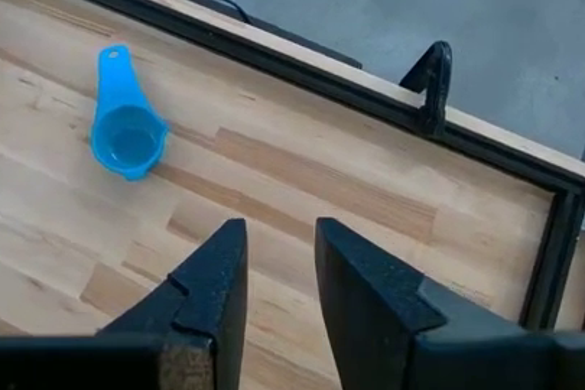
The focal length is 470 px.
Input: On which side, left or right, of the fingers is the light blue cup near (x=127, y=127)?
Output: I'd say left.
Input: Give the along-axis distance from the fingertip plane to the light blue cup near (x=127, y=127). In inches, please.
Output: Close to 13.0 inches.
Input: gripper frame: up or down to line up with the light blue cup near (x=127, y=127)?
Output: You'd move down.
